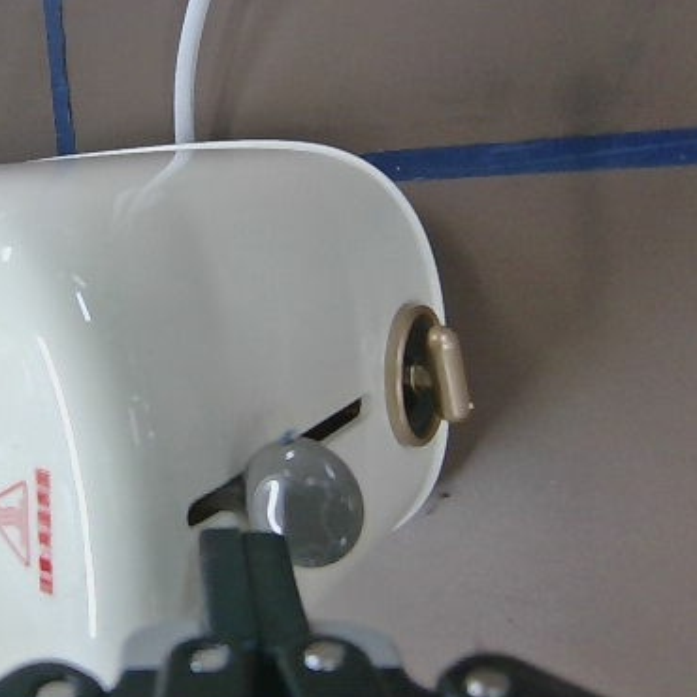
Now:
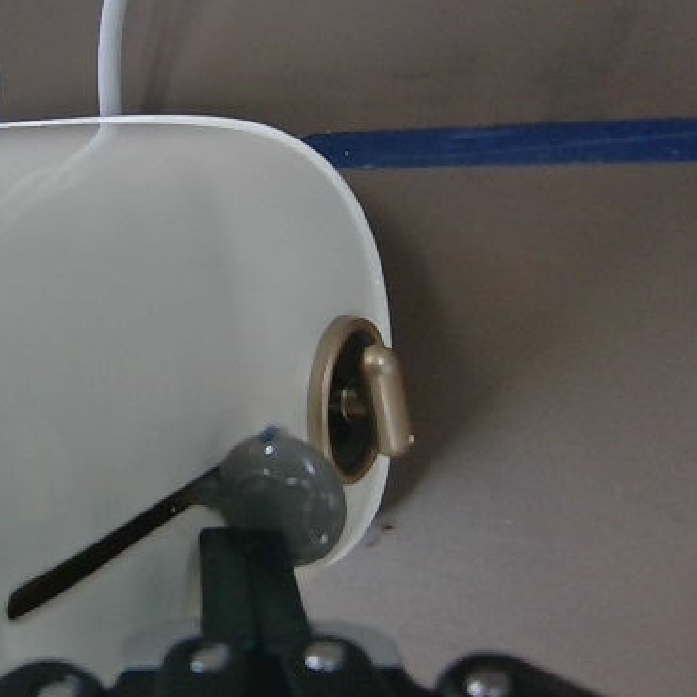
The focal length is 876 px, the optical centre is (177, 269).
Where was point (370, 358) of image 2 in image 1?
[434, 336]
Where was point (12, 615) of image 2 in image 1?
[190, 523]
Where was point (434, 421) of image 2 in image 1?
[485, 396]
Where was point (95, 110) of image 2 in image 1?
[170, 138]
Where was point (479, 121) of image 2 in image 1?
[513, 137]
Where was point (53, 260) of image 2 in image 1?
[196, 253]
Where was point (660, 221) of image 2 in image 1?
[672, 215]
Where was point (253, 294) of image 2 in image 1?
[339, 283]
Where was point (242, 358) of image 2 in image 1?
[335, 335]
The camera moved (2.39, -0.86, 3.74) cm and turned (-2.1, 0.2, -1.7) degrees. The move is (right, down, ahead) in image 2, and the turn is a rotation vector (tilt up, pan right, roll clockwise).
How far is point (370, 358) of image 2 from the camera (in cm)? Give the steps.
Same point in image 1: (434, 336)
Lens distortion: small
Corrected for the turn = (434, 336) rotated by (2.1, -0.2, 1.7) degrees = (428, 311)
Shift in x = 428 - 370 = 58 px
Pixels from centre = 428 - 177 = 251 px
Depth = (focal length * move right - pixels from centre * move ahead) / shift = (876 * 2.39 - 251 * 3.74) / 58 = (2093.64 - 938.74) / 58 = 1154.9 / 58 = 19.9 cm
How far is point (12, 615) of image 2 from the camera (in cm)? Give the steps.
Same point in image 1: (190, 523)
Lens distortion: small
Corrected for the turn = (190, 523) rotated by (2.1, -0.2, 1.7) degrees = (180, 489)
Shift in x = 180 - 12 = 168 px
Pixels from centre = 180 - 177 = 3 px
Depth = (focal length * move right - pixels from centre * move ahead) / shift = (876 * 2.39 - 3 * 3.74) / 168 = (2093.64 - 11.22) / 168 = 2082.42 / 168 = 12.4 cm
